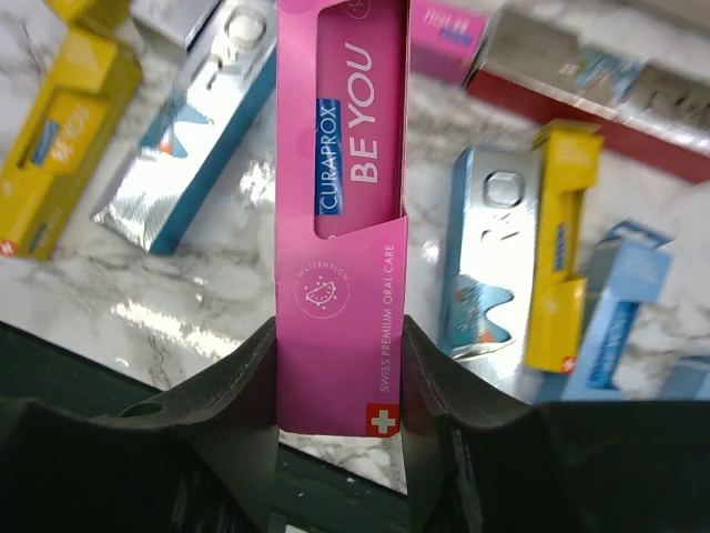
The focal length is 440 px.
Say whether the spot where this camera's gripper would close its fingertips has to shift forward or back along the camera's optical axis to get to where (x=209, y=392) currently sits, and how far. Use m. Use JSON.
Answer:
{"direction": "back", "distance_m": 0.065}

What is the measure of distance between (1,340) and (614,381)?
17.11 inches

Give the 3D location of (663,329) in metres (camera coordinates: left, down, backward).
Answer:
(-0.226, 0.044, -0.317)

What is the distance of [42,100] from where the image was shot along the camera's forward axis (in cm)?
28.7

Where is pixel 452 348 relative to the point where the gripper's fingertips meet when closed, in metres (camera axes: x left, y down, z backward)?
(-0.066, 0.031, -0.130)

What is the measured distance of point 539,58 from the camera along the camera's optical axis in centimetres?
28.4

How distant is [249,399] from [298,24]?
0.109 meters

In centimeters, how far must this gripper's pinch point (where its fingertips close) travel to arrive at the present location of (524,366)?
18.0

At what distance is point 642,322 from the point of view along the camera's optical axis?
318 millimetres

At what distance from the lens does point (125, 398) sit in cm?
31.2

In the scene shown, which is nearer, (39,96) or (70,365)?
(39,96)

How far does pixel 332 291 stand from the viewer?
137 millimetres

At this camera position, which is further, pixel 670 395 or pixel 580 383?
pixel 670 395

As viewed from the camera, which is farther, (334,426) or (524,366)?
(524,366)

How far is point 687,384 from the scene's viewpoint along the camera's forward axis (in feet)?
0.979

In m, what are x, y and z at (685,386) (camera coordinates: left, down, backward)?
(-0.227, 0.082, -0.298)

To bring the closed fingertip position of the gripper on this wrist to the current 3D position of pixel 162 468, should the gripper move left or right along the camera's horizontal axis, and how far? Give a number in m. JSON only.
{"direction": "left", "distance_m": 0.017}

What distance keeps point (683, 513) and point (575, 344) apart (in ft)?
0.920

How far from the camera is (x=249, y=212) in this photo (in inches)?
12.59

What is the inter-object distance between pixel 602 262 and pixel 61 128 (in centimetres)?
38.4

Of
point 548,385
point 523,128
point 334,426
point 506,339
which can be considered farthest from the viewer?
point 523,128

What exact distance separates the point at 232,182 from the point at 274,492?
22.6 centimetres

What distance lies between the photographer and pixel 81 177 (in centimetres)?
30.8

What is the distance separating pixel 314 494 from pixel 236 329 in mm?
131

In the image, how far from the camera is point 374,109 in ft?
0.471

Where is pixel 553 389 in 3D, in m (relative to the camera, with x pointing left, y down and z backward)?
(-0.133, 0.082, -0.296)

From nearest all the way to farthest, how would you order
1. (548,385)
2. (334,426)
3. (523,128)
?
(334,426), (548,385), (523,128)
